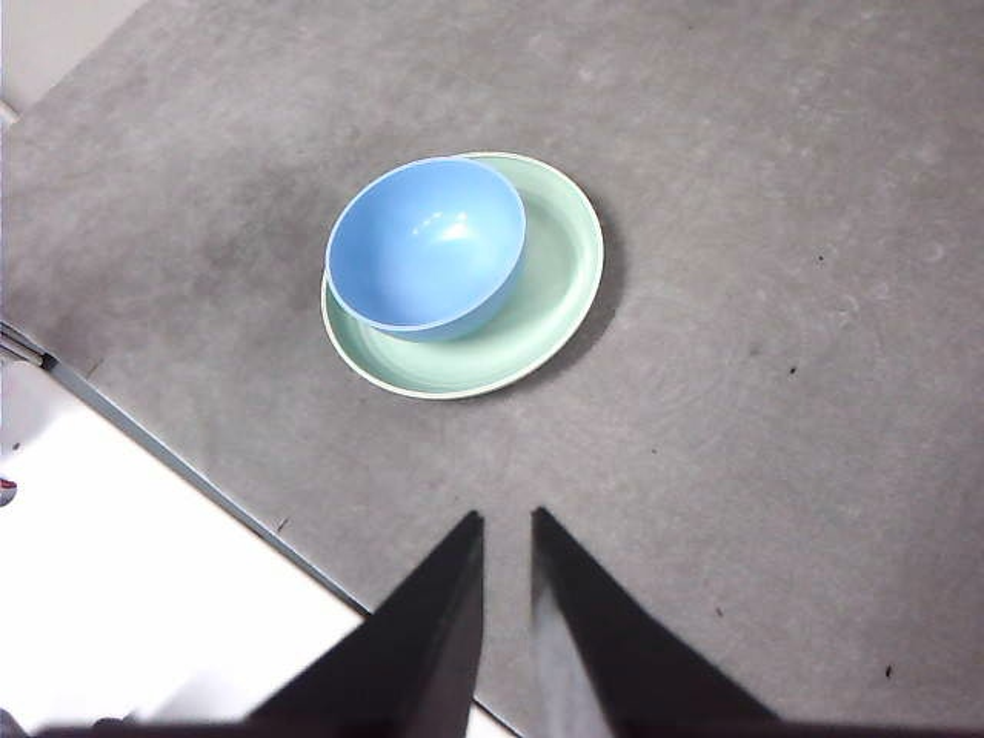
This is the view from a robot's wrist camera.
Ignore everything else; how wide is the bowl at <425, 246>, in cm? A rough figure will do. 13 cm
